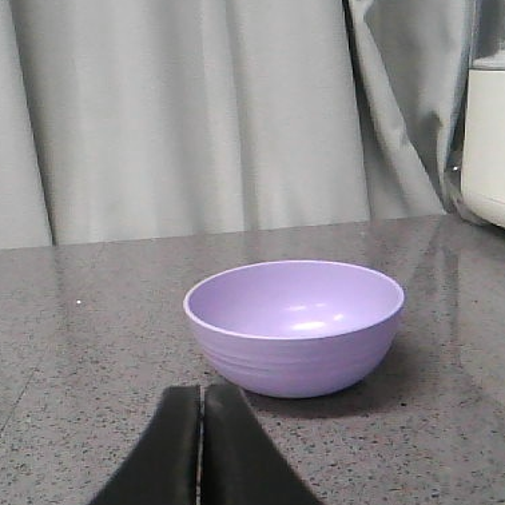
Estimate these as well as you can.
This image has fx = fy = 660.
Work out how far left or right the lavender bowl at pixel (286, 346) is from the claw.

45 millimeters right to line up with the lavender bowl at pixel (286, 346).

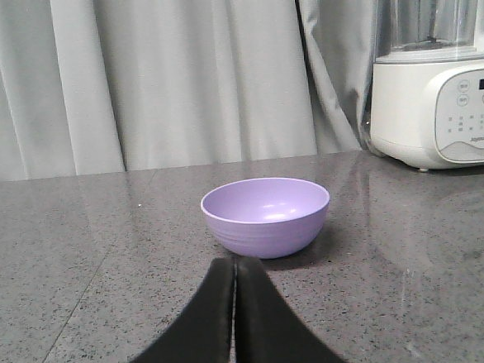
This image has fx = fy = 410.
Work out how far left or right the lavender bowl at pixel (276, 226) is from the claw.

37 millimeters right to line up with the lavender bowl at pixel (276, 226).

